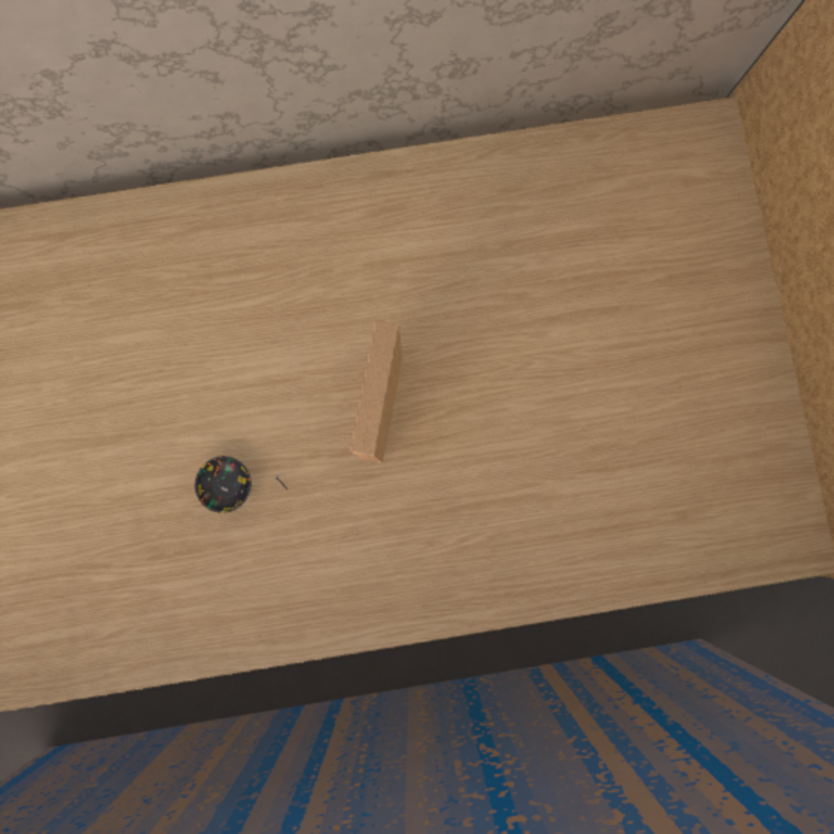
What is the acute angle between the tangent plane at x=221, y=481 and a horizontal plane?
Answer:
2 deg
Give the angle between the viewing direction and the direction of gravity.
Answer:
6 deg
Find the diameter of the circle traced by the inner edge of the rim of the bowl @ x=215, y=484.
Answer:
3 inches
